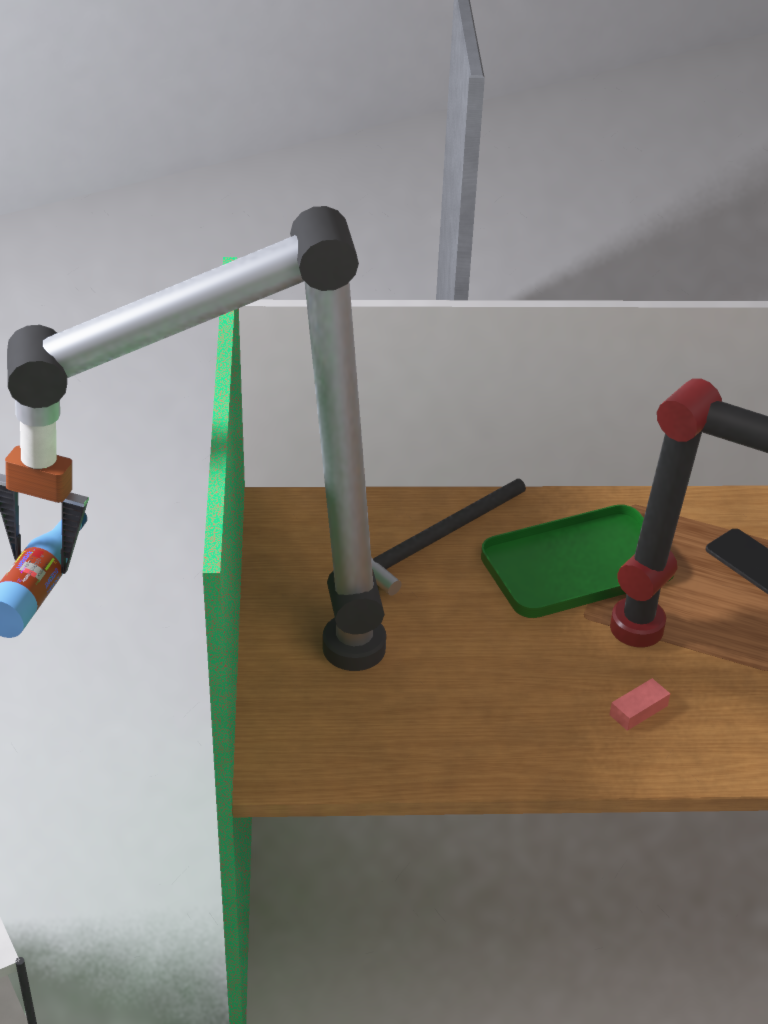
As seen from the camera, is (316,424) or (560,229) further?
(560,229)

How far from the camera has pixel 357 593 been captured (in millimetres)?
2247

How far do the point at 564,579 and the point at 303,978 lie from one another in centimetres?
80.8

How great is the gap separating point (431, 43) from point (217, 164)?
74.6 cm

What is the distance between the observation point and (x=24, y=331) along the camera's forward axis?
6.407 ft

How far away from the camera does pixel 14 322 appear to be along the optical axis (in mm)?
4083

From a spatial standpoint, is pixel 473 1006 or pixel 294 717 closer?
pixel 294 717

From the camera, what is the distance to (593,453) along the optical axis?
3015 mm

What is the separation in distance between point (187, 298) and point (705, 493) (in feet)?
3.556

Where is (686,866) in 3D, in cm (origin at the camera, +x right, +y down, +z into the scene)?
(53.5, 62.7, 287.6)

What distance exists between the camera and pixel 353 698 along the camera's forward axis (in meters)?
2.286

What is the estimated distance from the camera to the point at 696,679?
2333 mm

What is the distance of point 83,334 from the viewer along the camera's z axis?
1.921 metres

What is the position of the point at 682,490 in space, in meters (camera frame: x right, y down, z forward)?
(0.403, -0.029, 2.196)

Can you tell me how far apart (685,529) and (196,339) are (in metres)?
1.808

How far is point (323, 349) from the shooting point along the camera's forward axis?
1.972 meters

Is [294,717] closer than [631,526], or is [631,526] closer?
[294,717]
